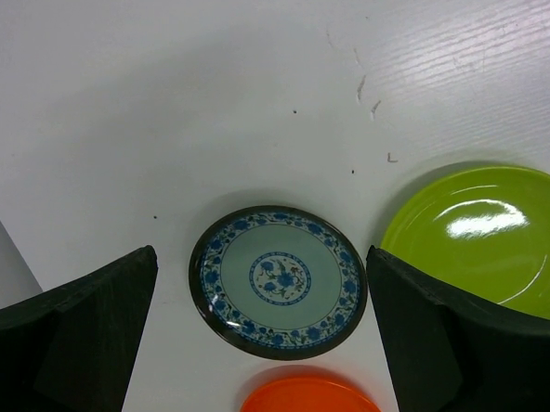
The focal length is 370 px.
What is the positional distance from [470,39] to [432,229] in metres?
0.133

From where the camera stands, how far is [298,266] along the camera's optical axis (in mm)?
308

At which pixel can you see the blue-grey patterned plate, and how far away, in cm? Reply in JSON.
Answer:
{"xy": [279, 281], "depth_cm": 31.6}

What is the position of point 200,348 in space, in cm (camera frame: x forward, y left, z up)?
(36.2, 7.5, -14.3)

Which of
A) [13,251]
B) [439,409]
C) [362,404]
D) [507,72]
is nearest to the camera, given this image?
[439,409]

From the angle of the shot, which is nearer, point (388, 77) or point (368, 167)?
point (388, 77)

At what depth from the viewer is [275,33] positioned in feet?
0.820

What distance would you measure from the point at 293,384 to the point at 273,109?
260 millimetres

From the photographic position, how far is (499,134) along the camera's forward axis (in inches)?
9.81

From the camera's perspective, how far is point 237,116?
275 millimetres

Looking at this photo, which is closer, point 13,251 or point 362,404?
point 362,404

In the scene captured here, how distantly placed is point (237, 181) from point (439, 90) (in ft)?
0.527

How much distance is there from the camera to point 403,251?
11.14 inches

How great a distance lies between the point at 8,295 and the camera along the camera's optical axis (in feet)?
1.308

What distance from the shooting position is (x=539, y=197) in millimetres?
253

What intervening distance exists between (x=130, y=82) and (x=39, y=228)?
6.82 inches

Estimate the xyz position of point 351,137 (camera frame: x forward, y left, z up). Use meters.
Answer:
(0.267, -0.056, 0.050)

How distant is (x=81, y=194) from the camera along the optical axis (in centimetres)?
32.1
